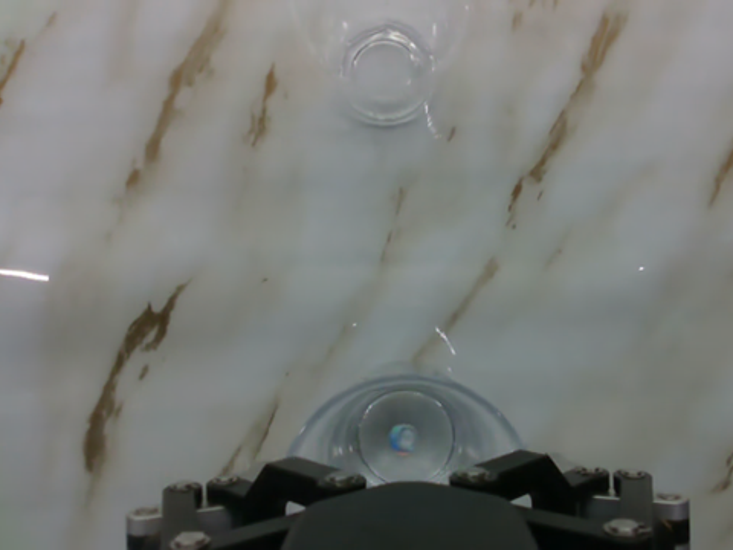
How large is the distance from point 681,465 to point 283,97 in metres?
0.291

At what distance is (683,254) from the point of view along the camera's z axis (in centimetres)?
36.2

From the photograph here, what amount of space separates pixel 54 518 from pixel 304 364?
152mm

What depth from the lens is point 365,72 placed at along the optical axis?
14.71 inches

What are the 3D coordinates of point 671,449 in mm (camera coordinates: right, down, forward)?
(163, 94, 360)

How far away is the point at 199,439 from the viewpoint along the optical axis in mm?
374

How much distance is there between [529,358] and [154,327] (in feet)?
0.655

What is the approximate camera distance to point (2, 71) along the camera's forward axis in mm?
386

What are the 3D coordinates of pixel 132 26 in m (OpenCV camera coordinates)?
(-0.125, -0.133, 0.382)

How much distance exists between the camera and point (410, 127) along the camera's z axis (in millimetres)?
372

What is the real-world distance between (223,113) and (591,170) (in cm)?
20.1

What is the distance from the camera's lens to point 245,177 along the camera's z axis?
14.80 inches

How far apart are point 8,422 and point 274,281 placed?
156mm

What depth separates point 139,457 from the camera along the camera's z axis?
0.376m

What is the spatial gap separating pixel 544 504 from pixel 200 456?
0.789ft

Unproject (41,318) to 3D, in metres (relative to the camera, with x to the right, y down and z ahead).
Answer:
(-0.170, 0.023, 0.379)

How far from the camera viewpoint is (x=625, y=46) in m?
0.367

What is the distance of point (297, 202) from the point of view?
374 mm
